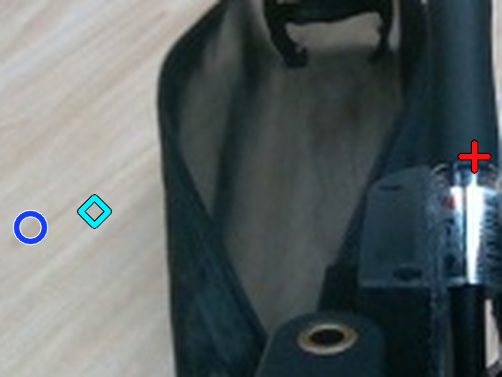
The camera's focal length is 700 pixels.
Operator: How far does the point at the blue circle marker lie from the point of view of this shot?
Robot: Maybe 12.5 inches.
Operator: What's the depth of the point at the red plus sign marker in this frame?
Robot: Estimated at 4.2 inches.
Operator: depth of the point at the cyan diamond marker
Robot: The point at the cyan diamond marker sits about 12.4 inches away.
